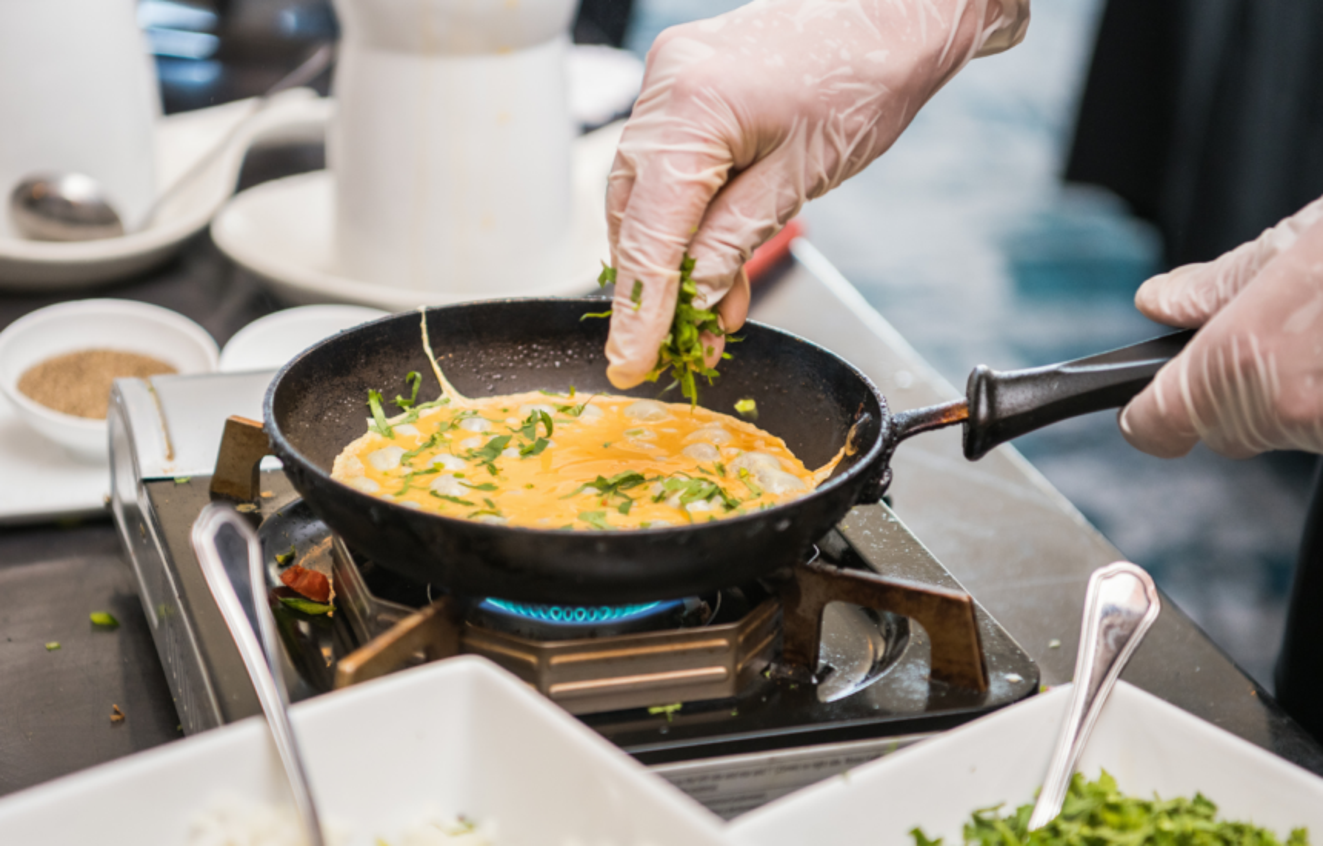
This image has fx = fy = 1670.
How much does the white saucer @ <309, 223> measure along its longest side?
200 millimeters
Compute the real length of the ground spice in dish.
65 millimeters
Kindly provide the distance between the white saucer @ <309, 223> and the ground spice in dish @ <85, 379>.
197 millimeters
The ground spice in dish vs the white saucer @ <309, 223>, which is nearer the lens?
the ground spice in dish
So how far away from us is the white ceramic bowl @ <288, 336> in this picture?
754 millimeters
